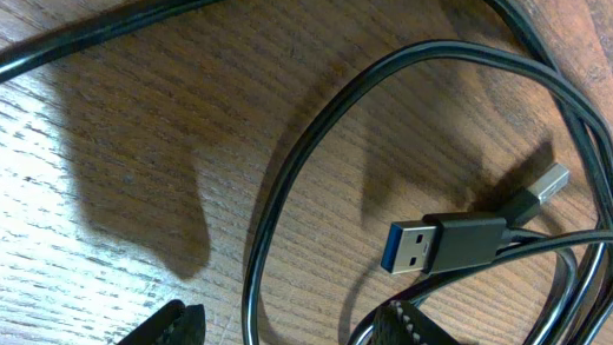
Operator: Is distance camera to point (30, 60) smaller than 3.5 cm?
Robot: No.
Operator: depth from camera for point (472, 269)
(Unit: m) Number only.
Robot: 0.116
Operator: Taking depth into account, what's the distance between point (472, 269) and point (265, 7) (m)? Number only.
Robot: 0.093
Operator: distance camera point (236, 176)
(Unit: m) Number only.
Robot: 0.097
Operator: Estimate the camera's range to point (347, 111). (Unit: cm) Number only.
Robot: 10.1
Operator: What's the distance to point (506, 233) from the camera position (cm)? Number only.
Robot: 11.1
